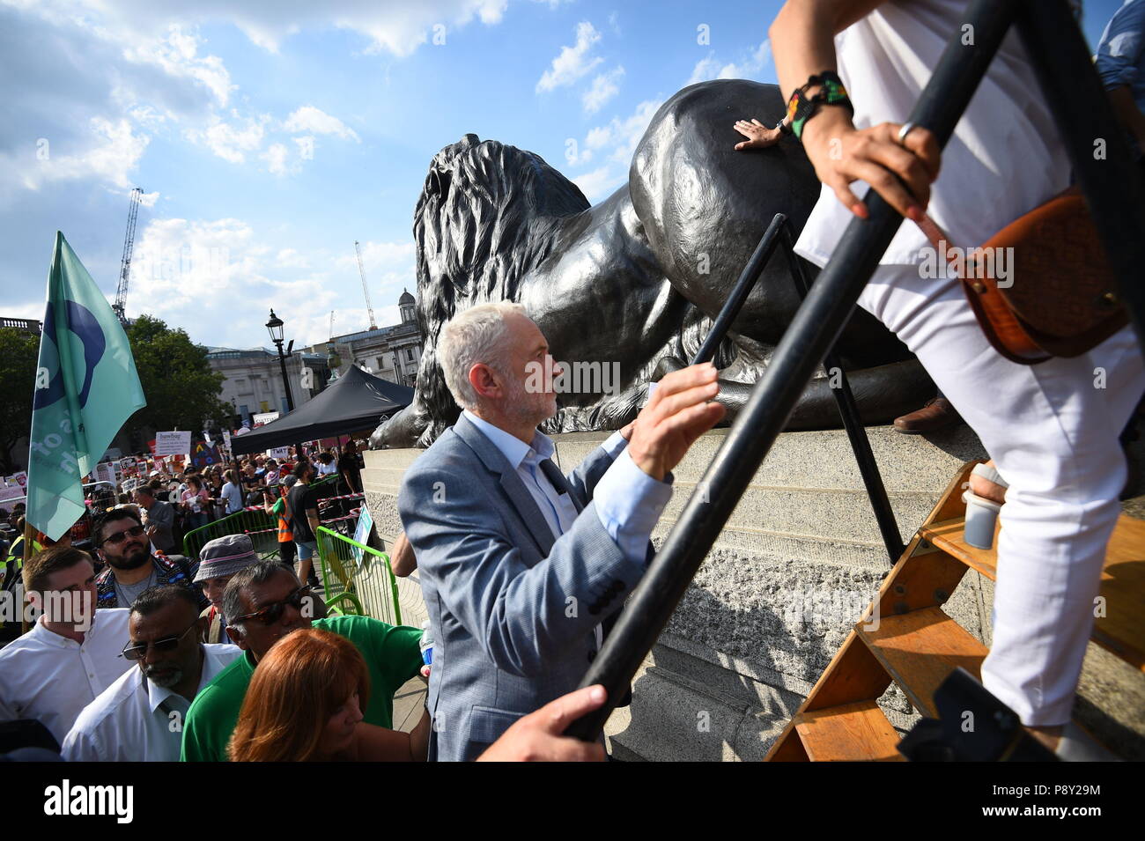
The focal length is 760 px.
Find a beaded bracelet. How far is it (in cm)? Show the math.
Position in the image: (816, 100)
Edges: (788, 121), (842, 81)
Size in the image = sqrt((842 - 788)^2 + (121 - 81)^2) = 67 px
Physical size ≈ 7.1 cm
Depth = focal length * physical size / size in the image = 760 * 7.1 / 67 = 80.5 cm
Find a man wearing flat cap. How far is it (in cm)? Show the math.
Position in the image: (221, 573)
Edges: (224, 643), (229, 534)
Size in the image = sqrt((229 - 224)^2 + (643 - 534)^2) = 109 px
Physical size ≈ 34.1 cm
Depth = focal length * physical size / size in the image = 760 * 34.1 / 109 = 237.8 cm
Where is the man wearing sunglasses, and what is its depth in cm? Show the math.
Position in the image: (263, 627)
Edges: (199, 694), (419, 638)
Size in the image = sqrt((419 - 199)^2 + (694 - 638)^2) = 227 px
Physical size ≈ 51.8 cm
Depth = focal length * physical size / size in the image = 760 * 51.8 / 227 = 173.4 cm
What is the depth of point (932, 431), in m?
1.433
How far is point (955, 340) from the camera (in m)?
0.876
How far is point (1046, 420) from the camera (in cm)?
83.2
